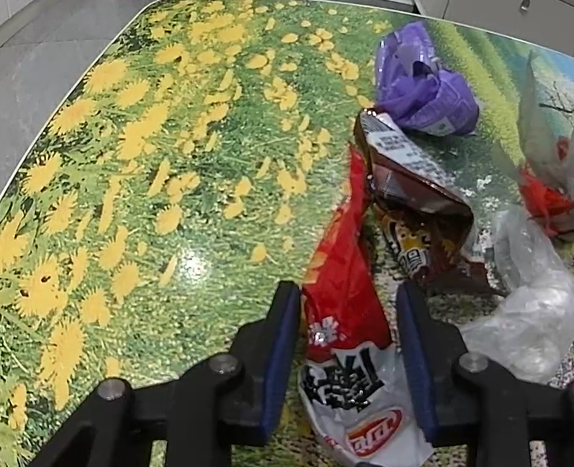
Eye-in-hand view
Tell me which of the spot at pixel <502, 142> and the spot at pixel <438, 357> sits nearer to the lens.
the spot at pixel <438, 357>
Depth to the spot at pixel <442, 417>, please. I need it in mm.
65 mm
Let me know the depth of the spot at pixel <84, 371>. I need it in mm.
120 mm
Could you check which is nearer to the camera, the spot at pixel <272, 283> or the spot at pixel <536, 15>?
the spot at pixel <272, 283>
